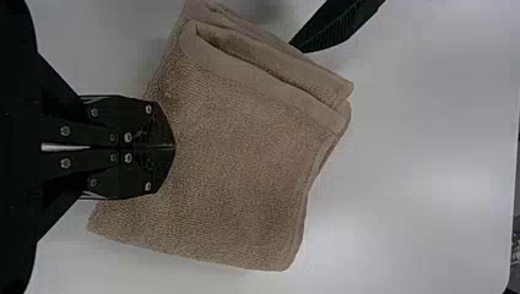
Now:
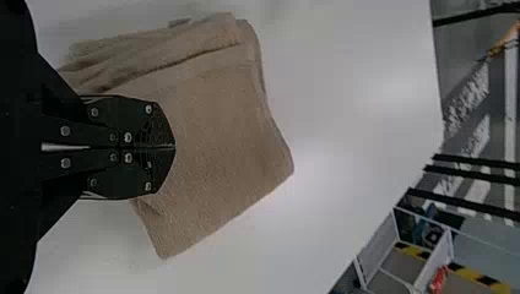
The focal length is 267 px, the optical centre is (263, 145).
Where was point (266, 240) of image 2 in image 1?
out of view
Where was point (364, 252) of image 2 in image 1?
out of view
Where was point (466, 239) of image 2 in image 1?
out of view
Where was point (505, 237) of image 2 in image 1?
out of view
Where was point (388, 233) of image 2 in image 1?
out of view
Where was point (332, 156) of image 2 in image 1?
[352, 276]
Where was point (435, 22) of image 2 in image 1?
out of view
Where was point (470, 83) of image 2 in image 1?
out of view
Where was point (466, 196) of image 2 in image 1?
out of view
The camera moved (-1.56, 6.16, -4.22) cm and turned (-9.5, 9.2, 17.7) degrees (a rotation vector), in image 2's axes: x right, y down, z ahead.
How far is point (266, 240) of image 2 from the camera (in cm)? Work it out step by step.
Match in image 1: out of view, so can't triangulate
Depth by eye ≈ 36.4 cm
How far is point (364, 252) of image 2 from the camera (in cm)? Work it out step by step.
Match in image 1: out of view, so can't triangulate
Depth by eye ≈ 197.5 cm
